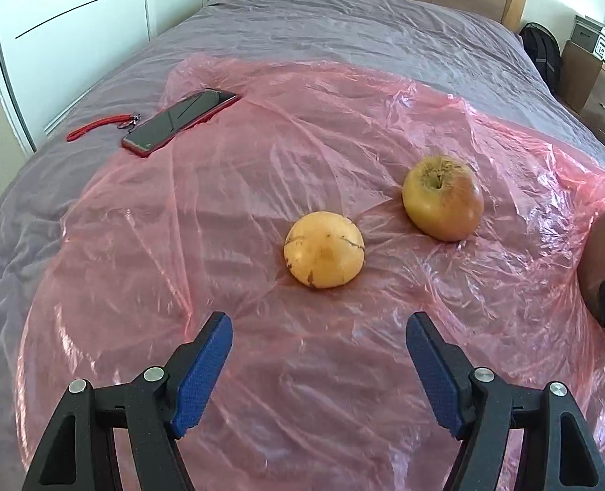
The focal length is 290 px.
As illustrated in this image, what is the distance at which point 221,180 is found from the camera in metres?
0.228

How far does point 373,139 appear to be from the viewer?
265 mm

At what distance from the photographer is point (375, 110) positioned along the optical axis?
0.291m

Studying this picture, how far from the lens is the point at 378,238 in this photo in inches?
8.38

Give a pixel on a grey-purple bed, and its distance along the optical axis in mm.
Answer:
[361,28], 638 mm

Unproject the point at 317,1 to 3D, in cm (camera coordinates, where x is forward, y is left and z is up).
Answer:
(82.6, -4.7, 96.2)

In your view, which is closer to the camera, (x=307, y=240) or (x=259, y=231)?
(x=307, y=240)

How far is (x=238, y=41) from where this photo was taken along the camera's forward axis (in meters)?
0.488

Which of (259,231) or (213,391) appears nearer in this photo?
(213,391)

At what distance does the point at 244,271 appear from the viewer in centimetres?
18.8

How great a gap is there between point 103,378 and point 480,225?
1.029 feet

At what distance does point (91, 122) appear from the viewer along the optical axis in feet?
1.018

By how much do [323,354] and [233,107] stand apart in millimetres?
299

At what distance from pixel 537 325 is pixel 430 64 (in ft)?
1.862

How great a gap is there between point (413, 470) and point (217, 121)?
36.0 centimetres

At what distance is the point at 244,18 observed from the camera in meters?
0.653

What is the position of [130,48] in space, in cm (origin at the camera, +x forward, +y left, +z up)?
(74.8, 66.7, 74.1)

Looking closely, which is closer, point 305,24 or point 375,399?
point 375,399
